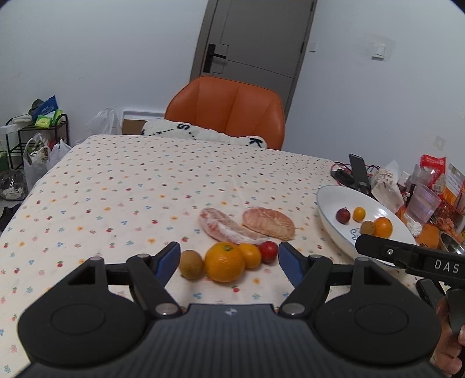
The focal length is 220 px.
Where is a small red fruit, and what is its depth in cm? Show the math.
Position in the image: (268, 251)
Endpoints: (267, 241), (272, 262)
Apparent span = √((272 − 267)² + (262 − 241)²) = 22 px
True span ≈ 2.3 cm
Depth = focal length × true span ÷ apparent span = 220 × 2.3 ÷ 22 = 23.0 cm
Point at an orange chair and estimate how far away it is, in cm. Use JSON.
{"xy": [229, 110], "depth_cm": 83.6}
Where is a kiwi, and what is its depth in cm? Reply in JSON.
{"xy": [191, 264], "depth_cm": 18.3}
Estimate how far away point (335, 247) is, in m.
0.274
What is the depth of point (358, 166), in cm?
47.7
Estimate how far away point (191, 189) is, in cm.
32.5
